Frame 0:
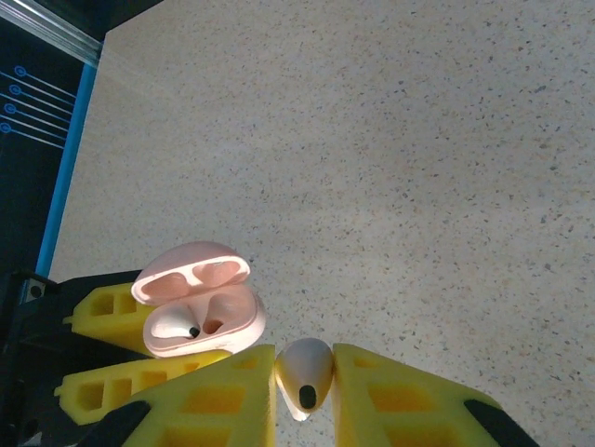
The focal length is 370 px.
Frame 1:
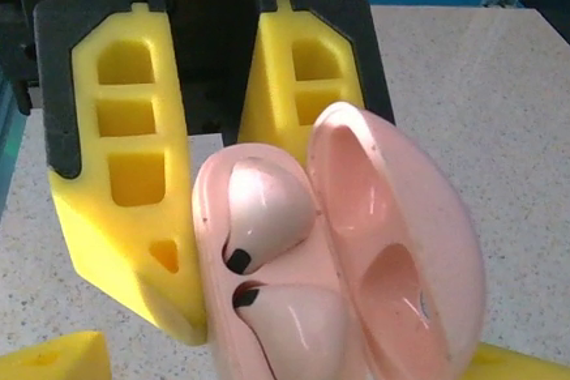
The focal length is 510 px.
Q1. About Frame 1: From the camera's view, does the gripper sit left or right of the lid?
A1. left

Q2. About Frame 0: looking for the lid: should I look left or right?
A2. left

